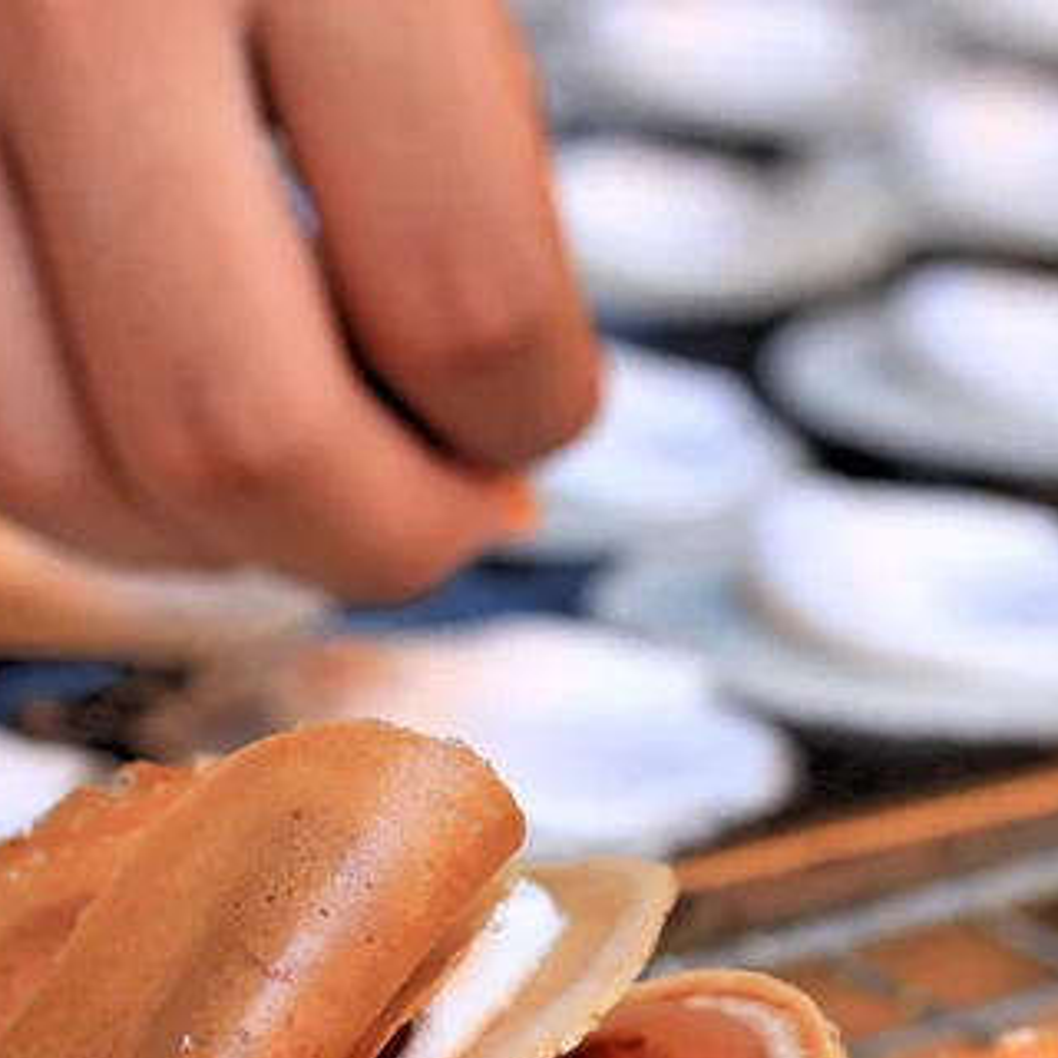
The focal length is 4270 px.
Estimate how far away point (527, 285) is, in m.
0.397
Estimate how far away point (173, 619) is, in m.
0.462
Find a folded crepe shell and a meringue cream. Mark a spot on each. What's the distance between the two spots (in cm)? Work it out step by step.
Folded crepe shell: at (213, 976), depth: about 30.1 cm
Meringue cream: at (560, 732), depth: about 44.3 cm
Difference in the image plane: about 2.5 cm
Depth difference = 44.3 - 30.1 = 14.2 cm
Distance = sqrt(difference in the image plane^2 + depth difference^2) = sqrt(2.5^2 + 14.2^2) = 14.4 cm
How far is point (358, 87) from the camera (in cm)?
38.8
